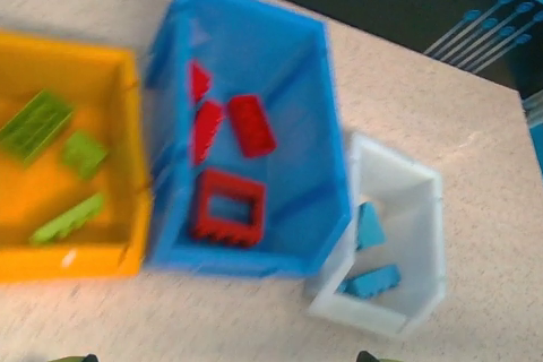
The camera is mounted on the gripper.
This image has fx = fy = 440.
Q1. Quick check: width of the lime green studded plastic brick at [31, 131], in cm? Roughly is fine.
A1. The lime green studded plastic brick at [31, 131] has a width of 4 centimeters.

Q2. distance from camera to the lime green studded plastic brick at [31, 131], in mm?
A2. The distance between the lens and the lime green studded plastic brick at [31, 131] is 368 millimeters.

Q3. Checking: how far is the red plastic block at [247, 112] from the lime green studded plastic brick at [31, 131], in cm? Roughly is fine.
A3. A straight line from the red plastic block at [247, 112] to the lime green studded plastic brick at [31, 131] would be 21 centimeters long.

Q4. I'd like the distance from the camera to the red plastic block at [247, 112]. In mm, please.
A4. In camera coordinates, the red plastic block at [247, 112] has a depth of 463 millimeters.

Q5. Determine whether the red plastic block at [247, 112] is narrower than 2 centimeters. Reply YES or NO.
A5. NO.

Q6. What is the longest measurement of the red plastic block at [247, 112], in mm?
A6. Tip to tip, the red plastic block at [247, 112] measures about 67 millimeters.

